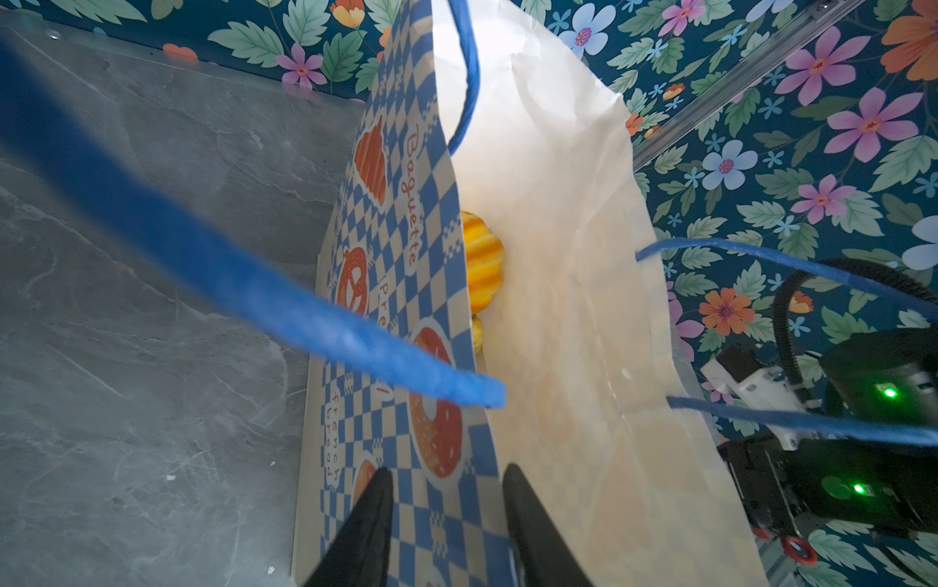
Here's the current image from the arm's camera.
measured fingertip distance to the glossy yellow oblong toy loaf @ (483, 245) = 24.0 cm
